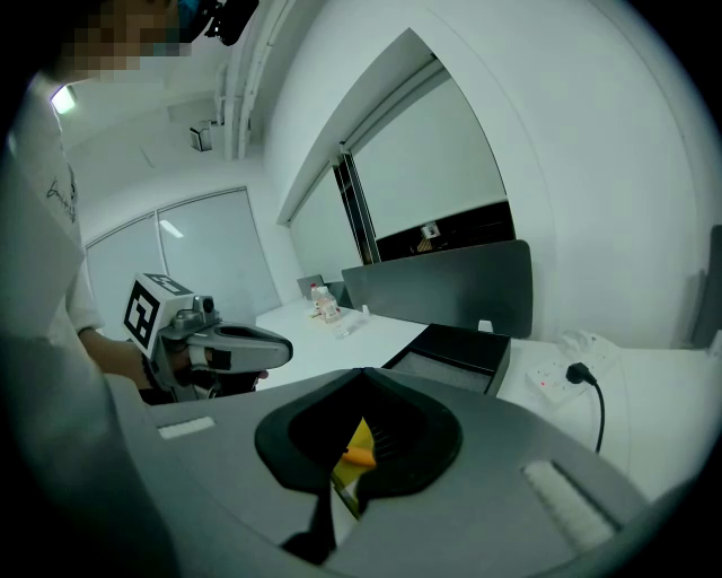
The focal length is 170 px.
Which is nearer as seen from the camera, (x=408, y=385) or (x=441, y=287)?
(x=408, y=385)

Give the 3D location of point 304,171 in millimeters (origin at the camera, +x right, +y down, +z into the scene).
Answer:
(-425, -839, 1086)

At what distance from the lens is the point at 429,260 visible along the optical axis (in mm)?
469

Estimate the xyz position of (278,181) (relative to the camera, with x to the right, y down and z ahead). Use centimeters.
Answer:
(-90.0, -111.5, 156.3)

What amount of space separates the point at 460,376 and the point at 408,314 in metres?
0.370

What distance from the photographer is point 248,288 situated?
6.116ft

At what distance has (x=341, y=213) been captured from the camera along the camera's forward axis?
3.700 ft

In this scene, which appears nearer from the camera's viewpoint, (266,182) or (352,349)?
(352,349)

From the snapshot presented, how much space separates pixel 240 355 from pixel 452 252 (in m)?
0.464

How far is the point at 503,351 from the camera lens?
245mm

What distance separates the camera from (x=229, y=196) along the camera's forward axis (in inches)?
68.13

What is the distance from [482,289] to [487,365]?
20.2 cm

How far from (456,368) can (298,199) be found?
1.805m

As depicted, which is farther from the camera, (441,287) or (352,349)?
(352,349)

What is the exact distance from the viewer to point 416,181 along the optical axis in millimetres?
668

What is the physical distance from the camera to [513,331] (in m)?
0.328

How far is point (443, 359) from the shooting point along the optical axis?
0.991 feet
